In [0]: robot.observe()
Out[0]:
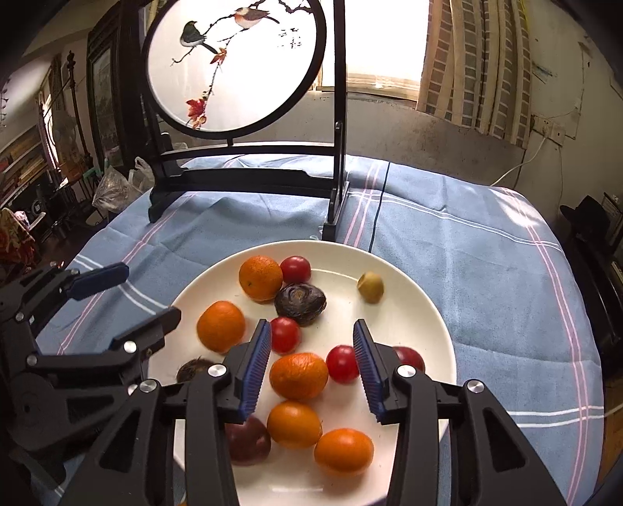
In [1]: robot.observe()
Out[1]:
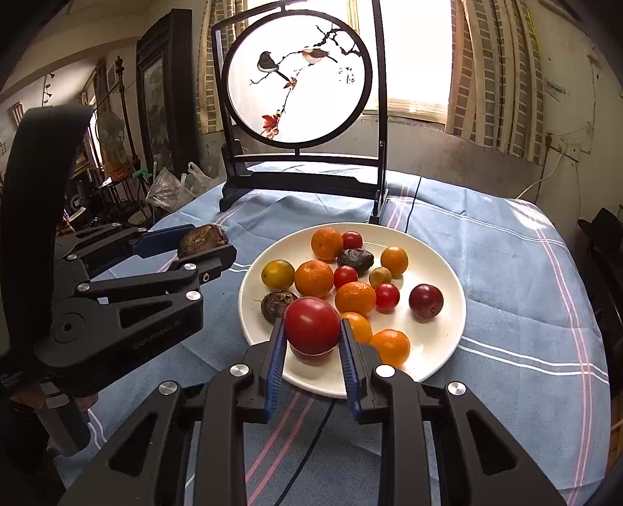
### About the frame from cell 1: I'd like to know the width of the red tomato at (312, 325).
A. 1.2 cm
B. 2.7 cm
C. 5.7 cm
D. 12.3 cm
B. 2.7 cm

